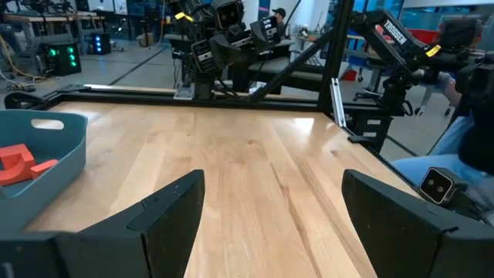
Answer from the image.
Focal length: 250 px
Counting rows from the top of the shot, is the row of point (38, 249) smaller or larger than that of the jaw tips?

larger

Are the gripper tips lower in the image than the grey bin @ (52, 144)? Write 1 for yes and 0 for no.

1

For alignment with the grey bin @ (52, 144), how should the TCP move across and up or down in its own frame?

left by 31.8 centimetres and down by 8.0 centimetres

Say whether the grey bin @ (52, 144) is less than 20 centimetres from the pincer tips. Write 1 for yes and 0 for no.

0

